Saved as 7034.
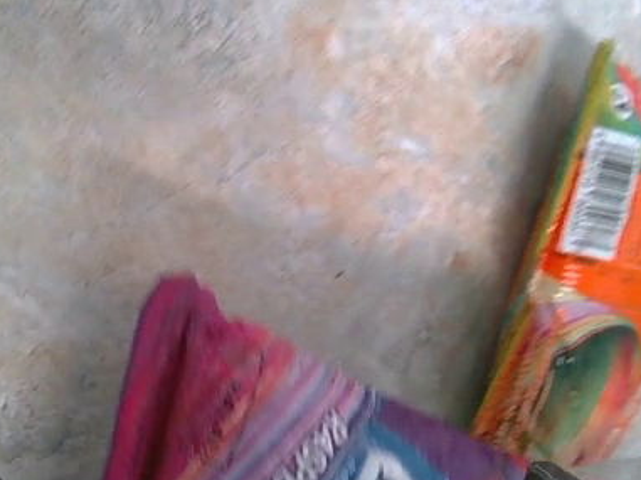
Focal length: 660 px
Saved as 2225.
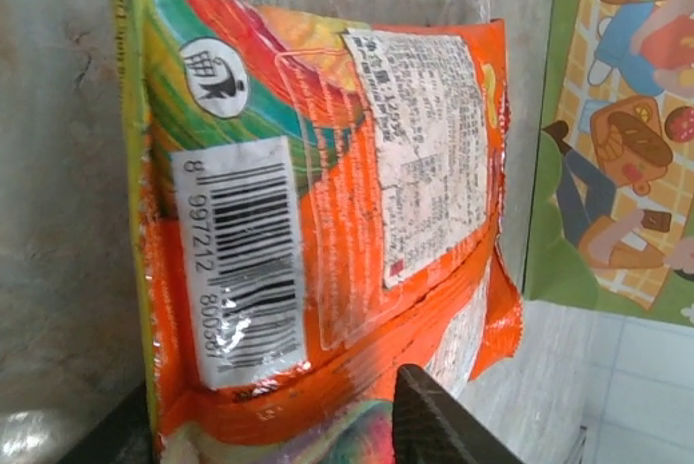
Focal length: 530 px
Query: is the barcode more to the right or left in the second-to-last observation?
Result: Right.
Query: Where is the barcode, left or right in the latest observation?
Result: Left.
